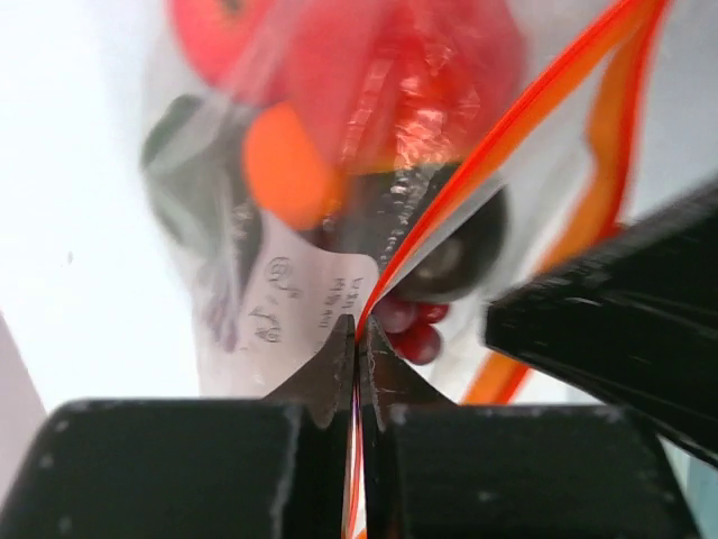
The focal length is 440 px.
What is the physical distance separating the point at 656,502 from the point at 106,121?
345 millimetres

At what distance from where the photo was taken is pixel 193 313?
1.040 feet

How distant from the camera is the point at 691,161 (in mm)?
206

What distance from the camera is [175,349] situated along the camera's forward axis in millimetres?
334

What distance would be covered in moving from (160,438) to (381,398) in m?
0.053

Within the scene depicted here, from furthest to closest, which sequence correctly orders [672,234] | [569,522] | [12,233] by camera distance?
[12,233], [672,234], [569,522]

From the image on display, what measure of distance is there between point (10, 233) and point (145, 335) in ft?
0.461

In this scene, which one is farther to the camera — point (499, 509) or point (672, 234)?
point (672, 234)

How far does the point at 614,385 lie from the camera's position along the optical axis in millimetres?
89

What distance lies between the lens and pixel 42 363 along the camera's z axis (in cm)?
38.7

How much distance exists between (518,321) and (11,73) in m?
0.381

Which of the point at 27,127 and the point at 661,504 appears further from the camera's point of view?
the point at 27,127

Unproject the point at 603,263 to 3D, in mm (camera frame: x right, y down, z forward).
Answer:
(46, -2, 86)

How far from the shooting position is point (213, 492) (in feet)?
0.103

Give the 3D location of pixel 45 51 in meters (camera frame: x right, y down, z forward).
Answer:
(-0.216, -0.147, 0.293)

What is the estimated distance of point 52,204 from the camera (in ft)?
1.075

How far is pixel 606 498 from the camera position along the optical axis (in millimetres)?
32

